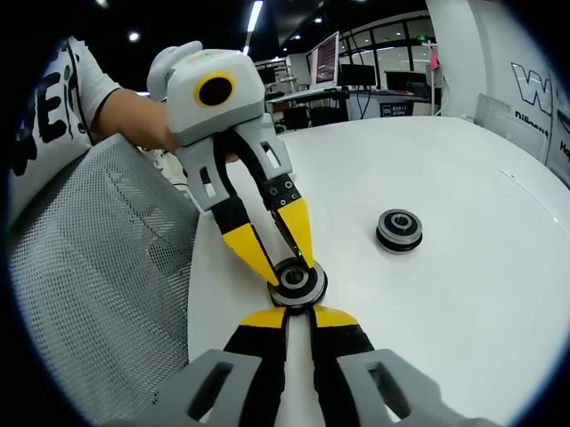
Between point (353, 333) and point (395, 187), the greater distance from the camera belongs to point (395, 187).
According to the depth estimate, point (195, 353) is 103 millimetres from the camera.
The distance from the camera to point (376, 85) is 2083 millimetres.
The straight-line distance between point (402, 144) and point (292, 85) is 4259 millimetres.
